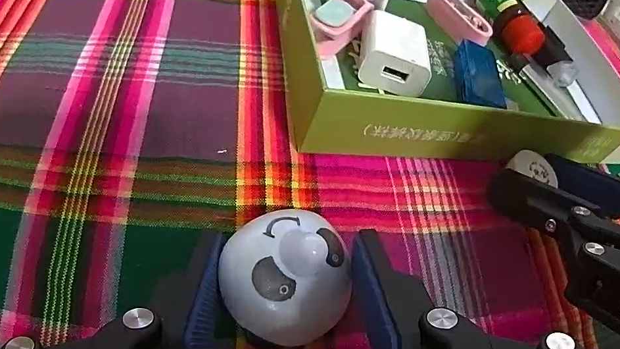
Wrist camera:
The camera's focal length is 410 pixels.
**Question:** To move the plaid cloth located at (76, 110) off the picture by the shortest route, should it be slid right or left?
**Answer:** Left

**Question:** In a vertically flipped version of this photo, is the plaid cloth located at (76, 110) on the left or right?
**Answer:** Left

